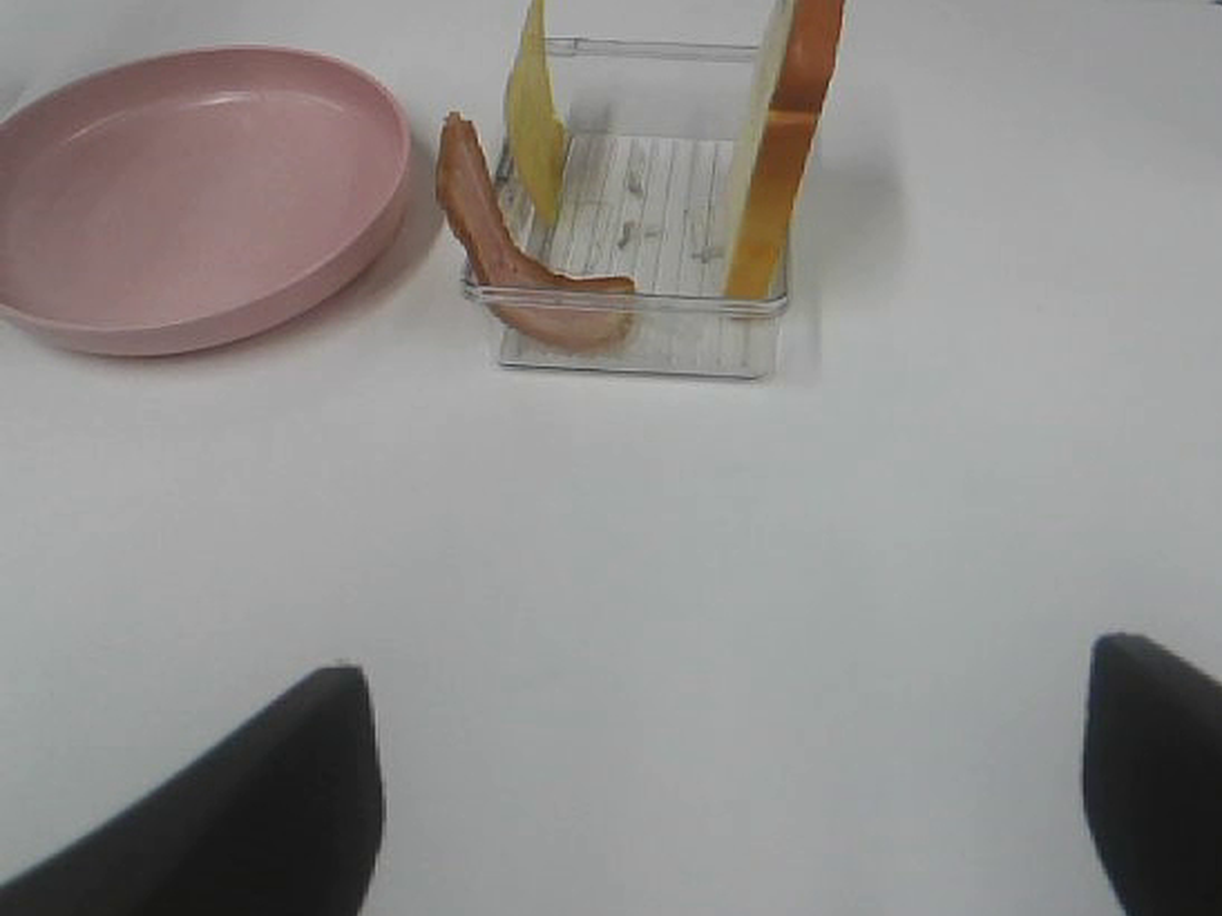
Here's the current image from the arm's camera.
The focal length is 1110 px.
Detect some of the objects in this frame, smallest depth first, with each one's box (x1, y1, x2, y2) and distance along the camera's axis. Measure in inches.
- brown sausage: [436, 112, 634, 353], 17.3 in
- pink plate: [0, 47, 411, 355], 21.5 in

